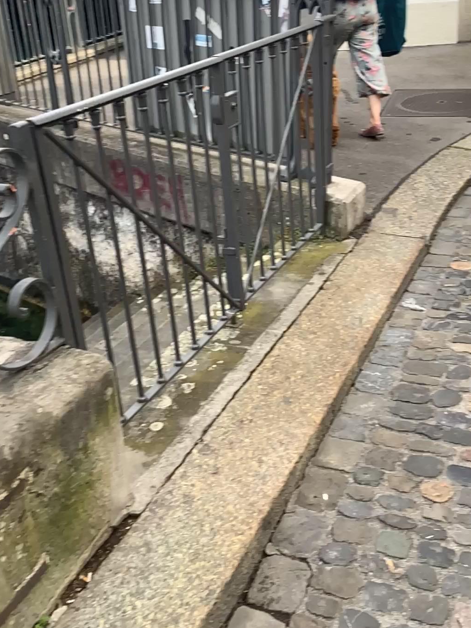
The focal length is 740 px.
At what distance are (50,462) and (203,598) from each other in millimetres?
490

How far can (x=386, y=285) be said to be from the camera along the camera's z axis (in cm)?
316

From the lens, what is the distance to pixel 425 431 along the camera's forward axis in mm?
2351

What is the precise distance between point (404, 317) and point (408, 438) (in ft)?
2.54

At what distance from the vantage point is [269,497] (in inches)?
81.3

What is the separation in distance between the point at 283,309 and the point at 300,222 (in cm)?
99

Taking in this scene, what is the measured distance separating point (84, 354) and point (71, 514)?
390 mm

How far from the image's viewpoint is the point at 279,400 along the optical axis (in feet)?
8.09

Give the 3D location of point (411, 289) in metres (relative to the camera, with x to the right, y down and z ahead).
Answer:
(0.75, -0.11, 3.20)

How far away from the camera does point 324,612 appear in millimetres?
1805

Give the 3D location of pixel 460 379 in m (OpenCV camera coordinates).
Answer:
(0.77, 0.22, 2.59)

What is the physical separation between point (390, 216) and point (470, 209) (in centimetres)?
46

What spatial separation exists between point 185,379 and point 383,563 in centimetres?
96

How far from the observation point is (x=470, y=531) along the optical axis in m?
1.98

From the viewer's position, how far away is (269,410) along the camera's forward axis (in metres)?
2.42

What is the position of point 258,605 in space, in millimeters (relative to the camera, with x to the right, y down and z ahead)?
(54, 695, 1831)

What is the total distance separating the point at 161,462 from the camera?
2191 millimetres

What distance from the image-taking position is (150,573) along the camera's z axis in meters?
1.84
